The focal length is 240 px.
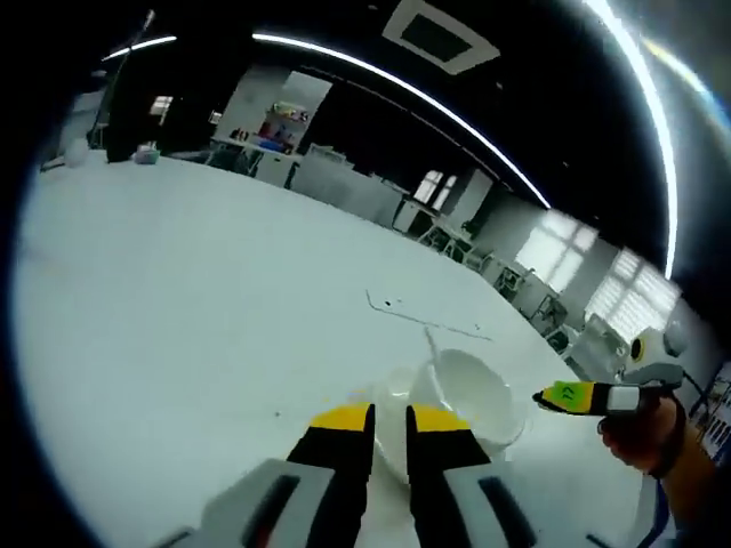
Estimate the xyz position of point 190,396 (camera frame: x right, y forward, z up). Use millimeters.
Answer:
(-139, 120, -72)

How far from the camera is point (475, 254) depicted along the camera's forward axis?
3.71m

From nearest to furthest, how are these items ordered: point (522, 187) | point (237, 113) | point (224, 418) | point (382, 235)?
point (224, 418), point (382, 235), point (237, 113), point (522, 187)

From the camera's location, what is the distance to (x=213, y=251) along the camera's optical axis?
26.7cm

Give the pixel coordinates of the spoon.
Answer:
[432, 348]

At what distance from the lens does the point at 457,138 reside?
435.1 cm

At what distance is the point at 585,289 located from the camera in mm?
3588

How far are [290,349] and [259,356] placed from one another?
1.30 inches

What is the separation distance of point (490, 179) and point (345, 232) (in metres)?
6.51

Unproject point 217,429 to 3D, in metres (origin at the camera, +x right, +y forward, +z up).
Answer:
(-0.112, 0.115, -0.090)

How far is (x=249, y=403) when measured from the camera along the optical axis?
0.15 metres

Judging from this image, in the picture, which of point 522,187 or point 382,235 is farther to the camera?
point 522,187

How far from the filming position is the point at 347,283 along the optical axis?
15.08 inches

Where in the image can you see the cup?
[473, 393]

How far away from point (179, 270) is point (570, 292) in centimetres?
553.5

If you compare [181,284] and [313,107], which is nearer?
[181,284]

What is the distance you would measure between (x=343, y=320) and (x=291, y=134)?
378.9cm

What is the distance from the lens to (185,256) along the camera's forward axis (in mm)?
227

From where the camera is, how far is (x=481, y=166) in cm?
520.4
